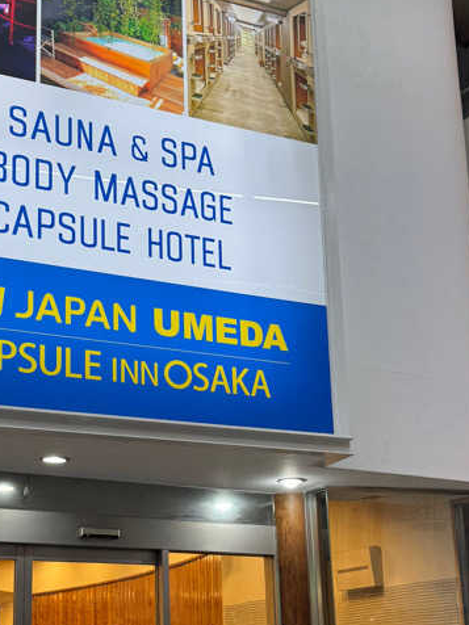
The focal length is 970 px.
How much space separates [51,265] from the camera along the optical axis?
5.09 metres

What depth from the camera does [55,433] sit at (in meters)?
4.83

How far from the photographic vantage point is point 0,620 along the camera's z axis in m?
5.38

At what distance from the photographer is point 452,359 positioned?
652 cm

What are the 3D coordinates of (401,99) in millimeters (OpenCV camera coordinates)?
(1135, -1438, 7005)

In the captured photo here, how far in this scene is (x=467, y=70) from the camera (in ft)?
28.3

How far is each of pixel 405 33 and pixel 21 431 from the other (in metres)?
4.19

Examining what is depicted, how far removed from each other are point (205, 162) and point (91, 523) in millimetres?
2273

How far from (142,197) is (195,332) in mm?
816

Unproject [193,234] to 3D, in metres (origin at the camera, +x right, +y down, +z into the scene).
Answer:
(-0.23, -0.43, 5.60)

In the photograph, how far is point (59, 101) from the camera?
5.45m

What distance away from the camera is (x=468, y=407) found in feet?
21.2

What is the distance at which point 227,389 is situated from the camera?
17.6ft

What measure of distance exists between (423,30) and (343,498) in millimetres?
3413

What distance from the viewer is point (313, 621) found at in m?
6.31

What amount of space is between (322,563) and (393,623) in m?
0.60

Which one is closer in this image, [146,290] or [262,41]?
[146,290]

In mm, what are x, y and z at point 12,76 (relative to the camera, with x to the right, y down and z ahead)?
(-1189, -1242, 5342)

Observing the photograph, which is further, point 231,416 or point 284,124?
point 284,124

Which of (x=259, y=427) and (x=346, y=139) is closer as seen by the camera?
(x=259, y=427)

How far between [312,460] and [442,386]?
115 cm
